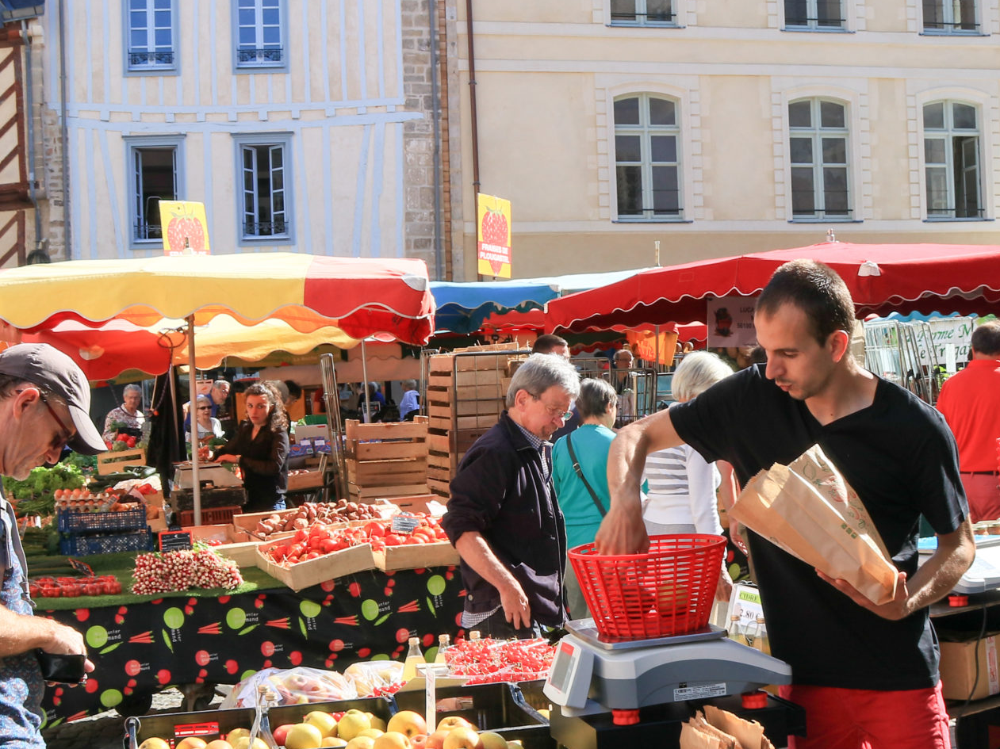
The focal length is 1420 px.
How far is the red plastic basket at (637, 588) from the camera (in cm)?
320.3
